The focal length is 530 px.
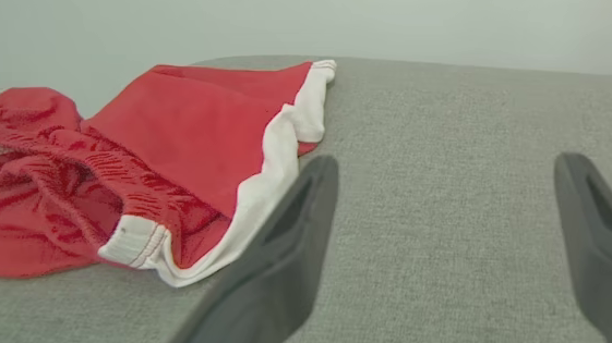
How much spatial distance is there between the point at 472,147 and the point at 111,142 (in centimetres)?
20.5

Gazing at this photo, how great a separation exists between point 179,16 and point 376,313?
0.547m

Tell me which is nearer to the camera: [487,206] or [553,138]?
[487,206]

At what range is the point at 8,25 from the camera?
0.762m

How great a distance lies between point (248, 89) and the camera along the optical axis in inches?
15.53

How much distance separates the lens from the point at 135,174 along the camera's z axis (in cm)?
28.6

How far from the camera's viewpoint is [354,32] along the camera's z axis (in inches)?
24.49

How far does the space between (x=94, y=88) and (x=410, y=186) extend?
1.962 ft

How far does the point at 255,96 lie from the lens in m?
0.382

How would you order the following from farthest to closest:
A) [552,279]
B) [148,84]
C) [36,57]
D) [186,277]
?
[36,57], [148,84], [186,277], [552,279]

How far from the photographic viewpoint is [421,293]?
0.231 m

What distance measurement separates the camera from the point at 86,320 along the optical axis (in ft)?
0.852

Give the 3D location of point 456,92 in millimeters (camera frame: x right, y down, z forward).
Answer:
(114, -61, 387)

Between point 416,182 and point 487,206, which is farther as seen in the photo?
point 416,182

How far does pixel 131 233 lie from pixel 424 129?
18.5 cm

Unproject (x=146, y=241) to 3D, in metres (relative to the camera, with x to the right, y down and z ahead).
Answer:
(-0.065, 0.029, 0.246)

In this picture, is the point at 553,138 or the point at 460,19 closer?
the point at 553,138

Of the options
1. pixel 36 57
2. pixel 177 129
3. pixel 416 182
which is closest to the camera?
pixel 416 182

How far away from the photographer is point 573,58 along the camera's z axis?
1.815 feet

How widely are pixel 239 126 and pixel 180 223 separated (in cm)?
8.0

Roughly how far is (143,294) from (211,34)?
47.5 centimetres

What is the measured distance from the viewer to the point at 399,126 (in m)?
0.347

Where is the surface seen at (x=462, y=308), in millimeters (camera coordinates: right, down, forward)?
(67, 60, 221)
